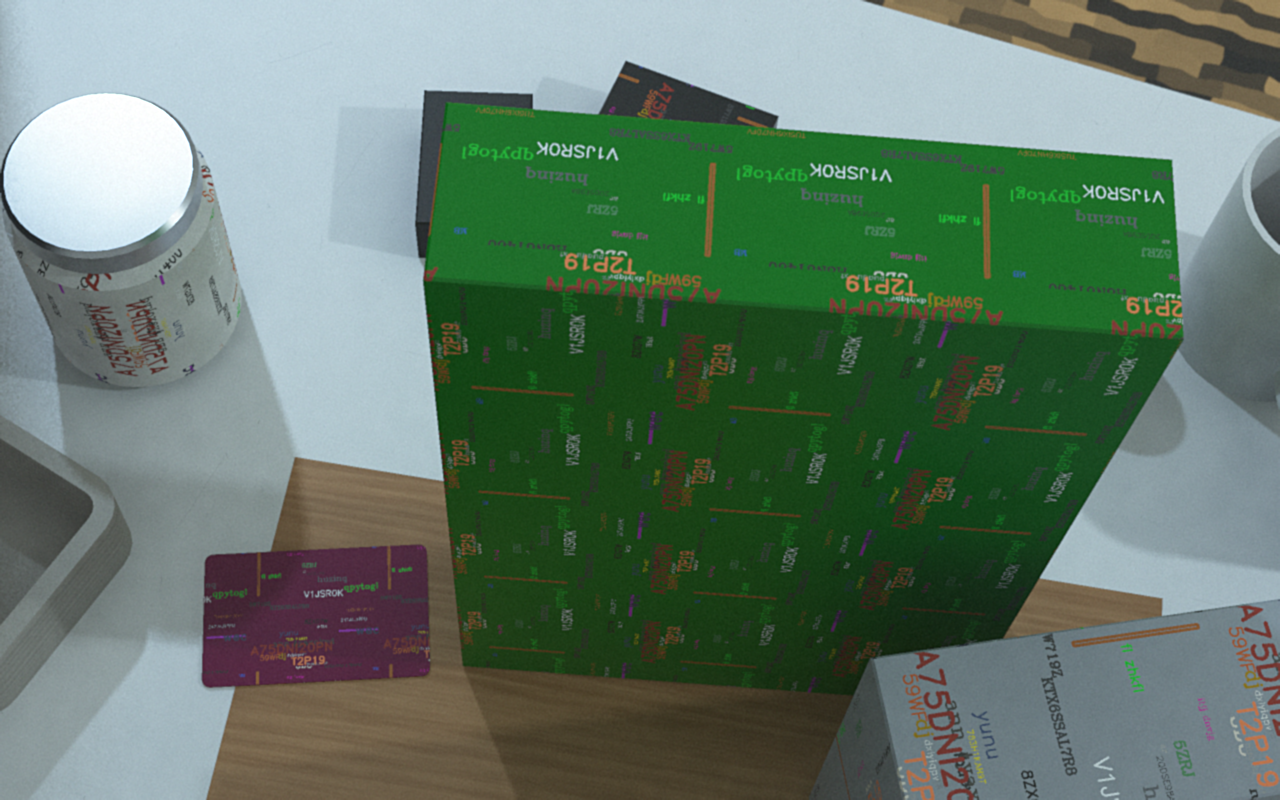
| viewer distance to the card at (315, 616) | 77.8 centimetres |
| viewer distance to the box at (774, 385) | 54.6 centimetres |
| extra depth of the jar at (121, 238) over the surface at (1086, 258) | 21.2 centimetres |
